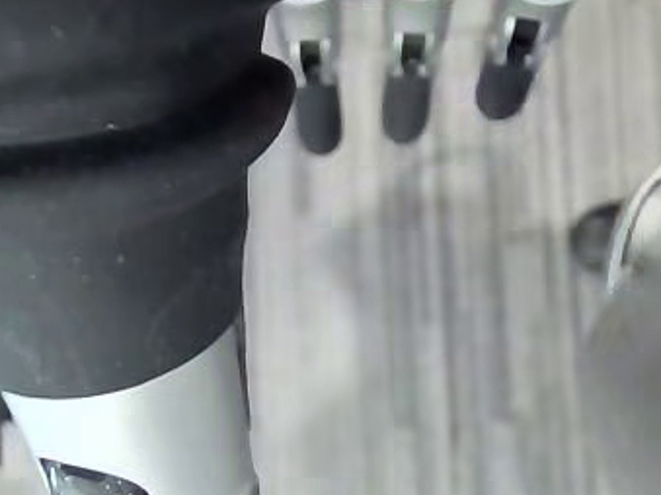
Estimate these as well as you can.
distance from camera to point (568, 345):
22.0 inches
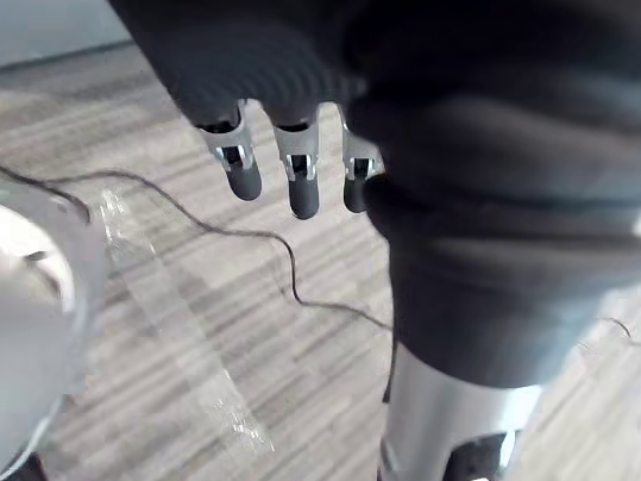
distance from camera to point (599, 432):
35.4 inches
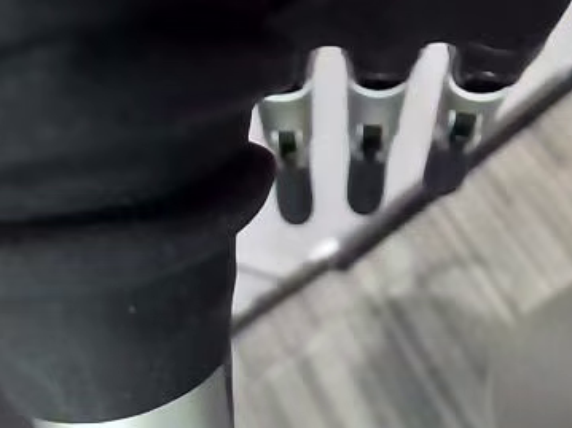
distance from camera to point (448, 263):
22.8 inches
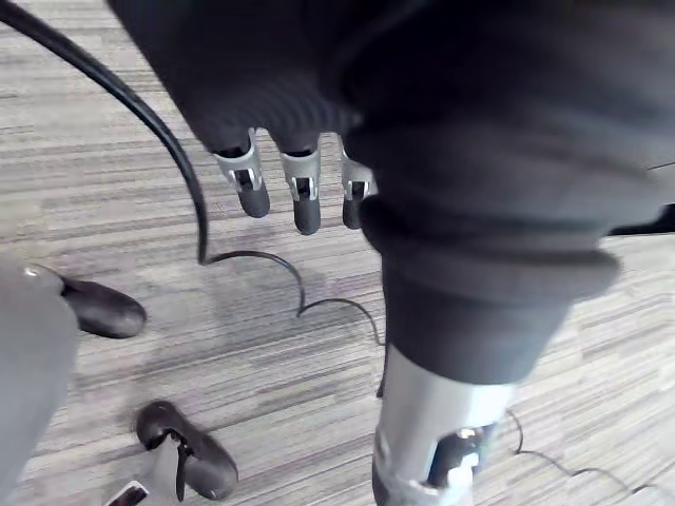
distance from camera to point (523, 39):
1.8 inches
